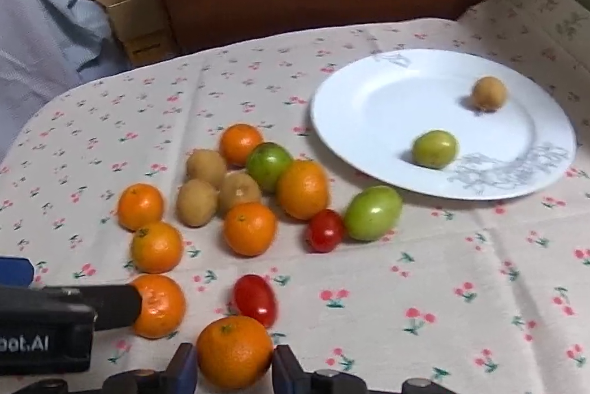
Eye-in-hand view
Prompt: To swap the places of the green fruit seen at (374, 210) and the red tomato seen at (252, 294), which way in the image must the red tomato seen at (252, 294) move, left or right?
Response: right

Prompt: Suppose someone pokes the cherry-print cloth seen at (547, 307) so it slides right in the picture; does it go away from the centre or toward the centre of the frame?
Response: away from the centre

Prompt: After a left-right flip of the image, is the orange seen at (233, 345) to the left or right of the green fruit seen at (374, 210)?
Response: right

